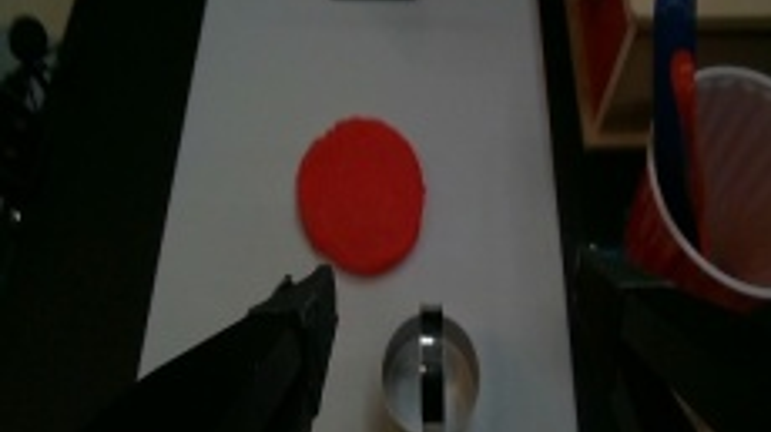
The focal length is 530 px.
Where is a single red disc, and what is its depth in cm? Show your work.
Location: (363, 189)
Edge pixels: (296, 197), (424, 197)
Span in the image = 424 - 296 = 128 px
Real span ≈ 8.6 cm
Depth = focal length × real span / span in the image = 530 × 8.6 / 128 = 35.6 cm
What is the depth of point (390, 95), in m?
0.396
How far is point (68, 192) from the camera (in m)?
0.362
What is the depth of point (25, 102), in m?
0.368
